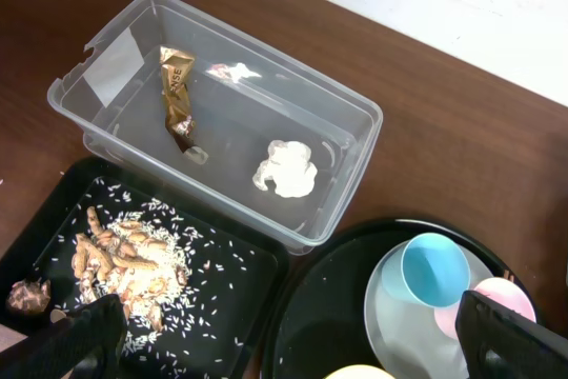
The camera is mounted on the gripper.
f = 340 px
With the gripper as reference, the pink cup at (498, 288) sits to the right.
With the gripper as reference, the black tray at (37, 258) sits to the left.
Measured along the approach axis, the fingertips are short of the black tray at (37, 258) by 9.2 inches.
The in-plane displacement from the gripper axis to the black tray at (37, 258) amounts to 11.3 inches left and 6.4 inches down.
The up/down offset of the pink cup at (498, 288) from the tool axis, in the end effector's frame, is 7.1 inches down.
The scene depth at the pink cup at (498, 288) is 14.1 inches.
